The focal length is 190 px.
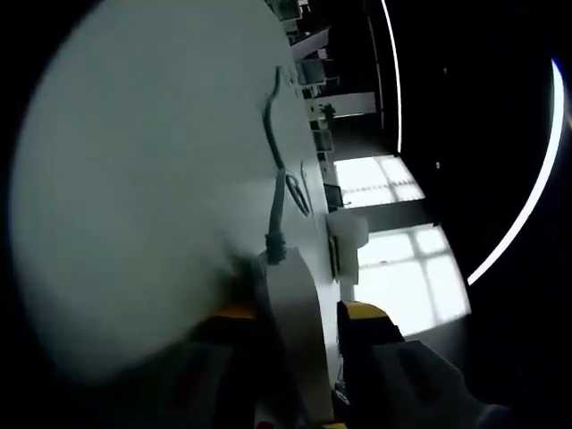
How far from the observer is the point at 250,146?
153 mm

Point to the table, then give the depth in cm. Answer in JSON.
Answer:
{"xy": [143, 178], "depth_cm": 4.9}

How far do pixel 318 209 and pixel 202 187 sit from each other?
1.974ft

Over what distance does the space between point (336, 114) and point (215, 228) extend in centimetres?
574.9

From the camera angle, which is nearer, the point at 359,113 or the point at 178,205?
the point at 178,205

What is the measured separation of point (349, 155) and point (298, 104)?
4.456m

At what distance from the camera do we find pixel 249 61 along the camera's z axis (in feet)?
0.520

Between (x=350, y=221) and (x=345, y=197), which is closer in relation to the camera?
(x=350, y=221)

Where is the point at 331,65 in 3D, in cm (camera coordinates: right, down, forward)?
(97.1, -448.5, 430.4)

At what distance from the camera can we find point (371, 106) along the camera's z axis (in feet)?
15.081

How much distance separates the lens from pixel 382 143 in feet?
15.265

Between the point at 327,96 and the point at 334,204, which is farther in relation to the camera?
the point at 327,96

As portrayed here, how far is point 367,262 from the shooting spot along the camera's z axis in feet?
8.698

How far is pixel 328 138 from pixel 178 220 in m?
3.214

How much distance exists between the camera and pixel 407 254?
254.5 cm

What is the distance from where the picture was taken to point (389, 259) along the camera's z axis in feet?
8.459

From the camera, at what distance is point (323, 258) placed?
0.621m

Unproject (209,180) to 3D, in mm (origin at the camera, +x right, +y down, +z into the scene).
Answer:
(-48, -18, 92)
